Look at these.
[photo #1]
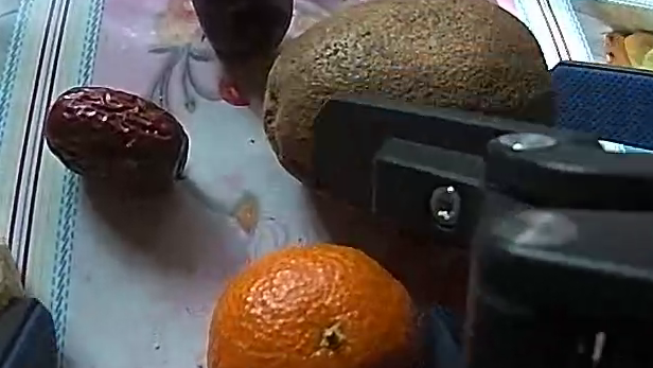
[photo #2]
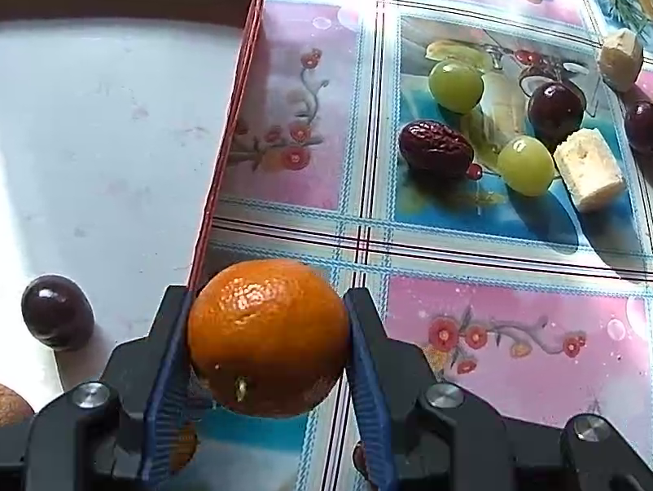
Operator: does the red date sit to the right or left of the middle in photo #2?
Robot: right
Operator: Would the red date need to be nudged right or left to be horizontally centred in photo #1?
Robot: right
